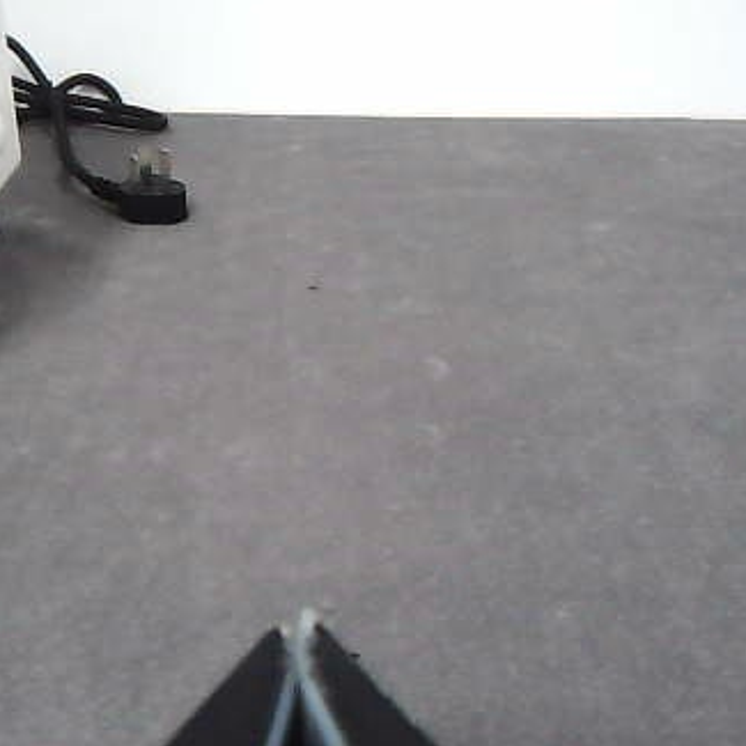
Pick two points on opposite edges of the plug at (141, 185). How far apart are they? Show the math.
Physical size ≈ 3.6 cm
Edges: (118, 185), (184, 185)
Size in the image = 184 − 118 = 66 px
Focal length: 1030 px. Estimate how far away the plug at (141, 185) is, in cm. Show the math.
Depth = focal length × physical size ÷ size in the image = 1030 × 3.6 ÷ 66 = 56.2 cm
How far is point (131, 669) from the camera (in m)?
0.284
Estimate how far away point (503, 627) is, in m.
0.302
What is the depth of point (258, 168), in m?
0.629
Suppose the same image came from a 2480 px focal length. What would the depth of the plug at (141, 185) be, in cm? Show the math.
Depth = focal length × physical size ÷ size in the image = 2480 × 3.6 ÷ 66 = 135.3 cm
